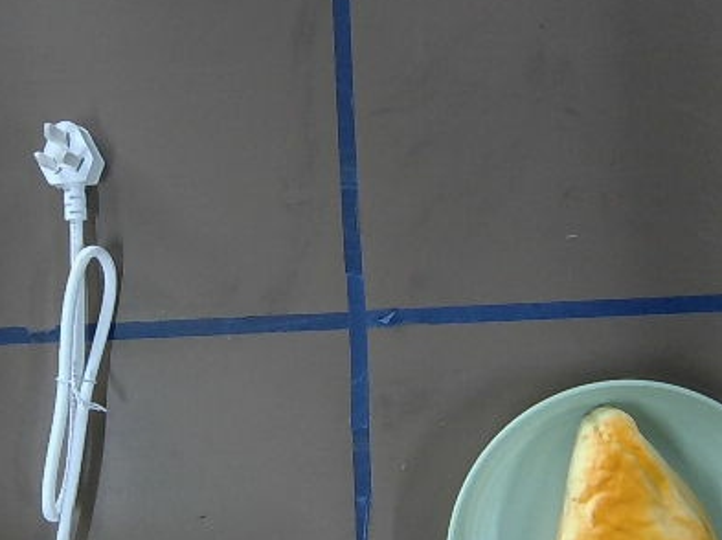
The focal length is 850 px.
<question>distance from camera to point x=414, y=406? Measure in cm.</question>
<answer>Measured from the camera, point x=414, y=406 is 48.3cm away.</answer>
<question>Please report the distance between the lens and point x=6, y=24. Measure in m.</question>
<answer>From the lens, point x=6, y=24 is about 0.487m away.</answer>
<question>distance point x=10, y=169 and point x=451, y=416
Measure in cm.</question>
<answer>The real-world distance between point x=10, y=169 and point x=451, y=416 is approximately 29.0cm.</answer>
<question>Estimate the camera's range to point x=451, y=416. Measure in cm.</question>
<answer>Seen from the camera, point x=451, y=416 lies at a depth of 48.4cm.</answer>
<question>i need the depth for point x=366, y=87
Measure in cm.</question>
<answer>From the viewpoint of this photo, point x=366, y=87 is 48.9cm away.</answer>
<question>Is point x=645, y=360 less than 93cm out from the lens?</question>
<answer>yes</answer>
